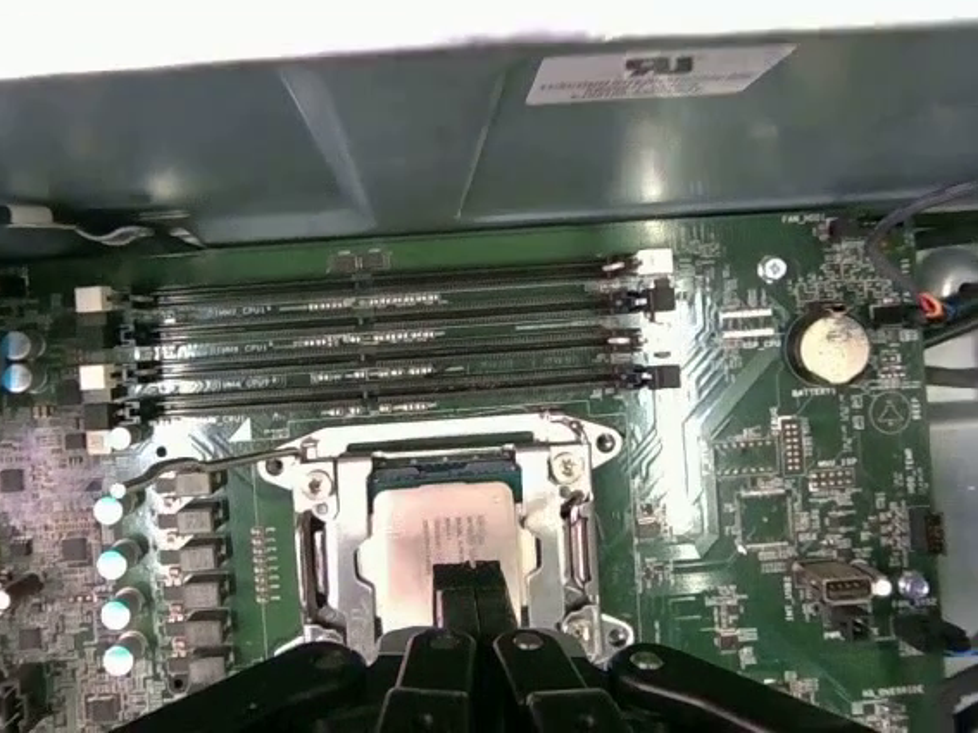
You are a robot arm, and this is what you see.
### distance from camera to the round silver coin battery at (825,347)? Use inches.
Its depth is about 7.5 inches.

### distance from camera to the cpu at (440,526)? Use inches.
Its depth is about 7.3 inches.

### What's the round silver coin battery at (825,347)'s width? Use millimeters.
I'd put it at 22 millimeters.

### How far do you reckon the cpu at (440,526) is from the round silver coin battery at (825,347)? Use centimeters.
Approximately 11.9 centimeters.

